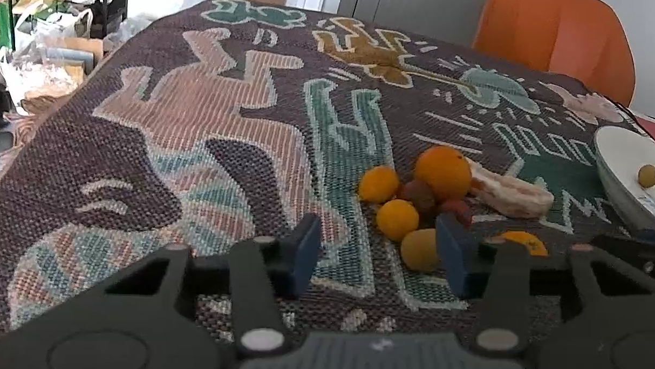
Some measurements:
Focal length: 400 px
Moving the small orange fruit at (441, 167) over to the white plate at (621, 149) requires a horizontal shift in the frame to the right.
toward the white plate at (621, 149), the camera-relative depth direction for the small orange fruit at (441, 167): farther
